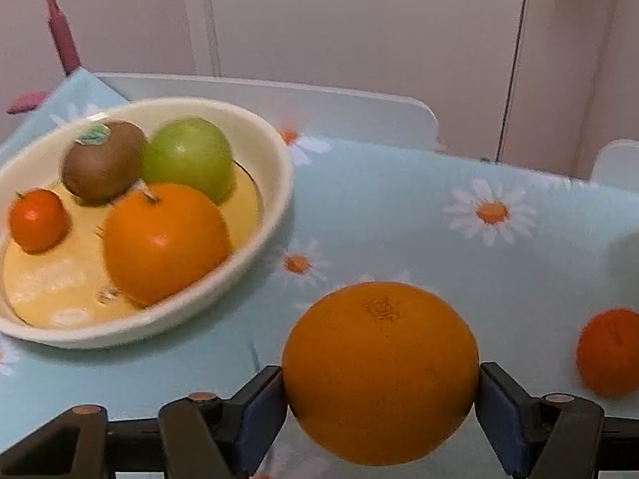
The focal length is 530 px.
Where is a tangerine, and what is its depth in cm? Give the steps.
Pixel: (379, 361)
Opposite edges: (283, 373), (477, 373)
Size in the image = 477 - 283 = 194 px
Real size ~ 5.1 cm
Distance from the camera = focal length * real size / size in the image = 530 * 5.1 / 194 = 13.9 cm
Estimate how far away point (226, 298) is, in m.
0.256
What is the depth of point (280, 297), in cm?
25.8
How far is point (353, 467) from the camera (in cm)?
19.7
